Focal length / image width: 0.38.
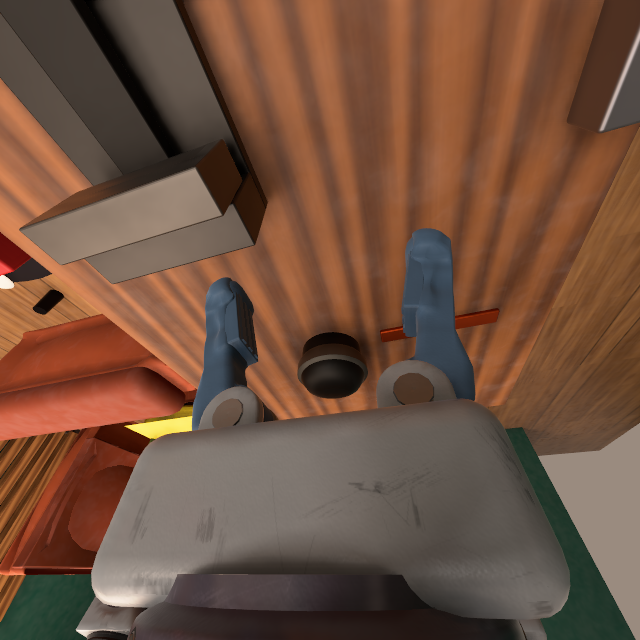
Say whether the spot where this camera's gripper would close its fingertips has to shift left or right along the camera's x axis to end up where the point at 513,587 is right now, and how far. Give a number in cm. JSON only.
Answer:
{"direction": "right", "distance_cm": 2.1}

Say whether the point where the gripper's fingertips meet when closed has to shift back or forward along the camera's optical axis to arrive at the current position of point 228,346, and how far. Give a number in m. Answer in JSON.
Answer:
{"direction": "back", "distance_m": 0.026}

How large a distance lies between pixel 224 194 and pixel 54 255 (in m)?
0.15

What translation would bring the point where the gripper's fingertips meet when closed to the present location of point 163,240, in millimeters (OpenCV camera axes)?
(-139, -49, 112)

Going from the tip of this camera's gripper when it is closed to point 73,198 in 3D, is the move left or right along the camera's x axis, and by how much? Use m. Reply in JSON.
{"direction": "left", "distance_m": 0.212}

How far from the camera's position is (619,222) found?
119.2cm

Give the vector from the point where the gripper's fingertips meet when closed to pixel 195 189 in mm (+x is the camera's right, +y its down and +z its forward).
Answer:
(-86, -68, 60)

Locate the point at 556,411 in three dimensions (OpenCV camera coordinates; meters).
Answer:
(2.333, 0.902, 2.616)

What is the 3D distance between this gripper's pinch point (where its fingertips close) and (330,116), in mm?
208

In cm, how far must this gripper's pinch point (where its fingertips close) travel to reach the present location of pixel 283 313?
31.5

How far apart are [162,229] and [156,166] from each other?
60mm

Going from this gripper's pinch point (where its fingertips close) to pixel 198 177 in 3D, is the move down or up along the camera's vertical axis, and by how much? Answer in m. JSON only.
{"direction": "up", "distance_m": 0.073}

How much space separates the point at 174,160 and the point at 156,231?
0.199ft

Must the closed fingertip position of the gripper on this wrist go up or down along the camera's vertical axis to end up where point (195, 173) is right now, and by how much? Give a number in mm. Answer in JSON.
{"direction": "up", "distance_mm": 75}

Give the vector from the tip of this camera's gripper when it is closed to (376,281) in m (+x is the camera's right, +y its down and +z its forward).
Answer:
(0.081, -0.035, 0.264)

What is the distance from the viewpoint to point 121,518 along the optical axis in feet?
0.16

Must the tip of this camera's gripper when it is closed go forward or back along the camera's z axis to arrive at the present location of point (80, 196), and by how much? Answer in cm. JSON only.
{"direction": "forward", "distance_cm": 10.2}

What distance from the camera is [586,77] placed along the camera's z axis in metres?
0.22

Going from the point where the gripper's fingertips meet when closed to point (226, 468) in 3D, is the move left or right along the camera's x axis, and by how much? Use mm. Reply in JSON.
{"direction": "left", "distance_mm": 18}

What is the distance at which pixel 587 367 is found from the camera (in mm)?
2049
